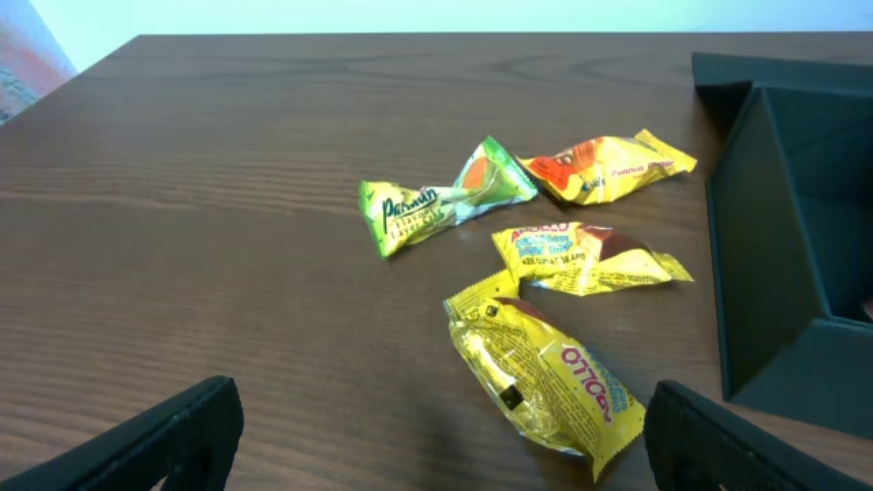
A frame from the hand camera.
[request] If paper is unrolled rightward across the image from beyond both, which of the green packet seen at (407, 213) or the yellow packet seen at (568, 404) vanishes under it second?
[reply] The yellow packet.
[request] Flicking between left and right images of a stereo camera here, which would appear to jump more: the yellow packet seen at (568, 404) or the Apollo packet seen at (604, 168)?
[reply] The yellow packet.
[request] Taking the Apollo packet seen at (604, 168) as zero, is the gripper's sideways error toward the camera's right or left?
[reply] Left.
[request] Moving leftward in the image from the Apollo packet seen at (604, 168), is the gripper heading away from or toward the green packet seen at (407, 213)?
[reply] Toward.
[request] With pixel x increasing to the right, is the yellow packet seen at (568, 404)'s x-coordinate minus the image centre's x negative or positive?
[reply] Positive.
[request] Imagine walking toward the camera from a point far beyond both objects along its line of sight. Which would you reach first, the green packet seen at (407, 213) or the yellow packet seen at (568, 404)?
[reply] The green packet.
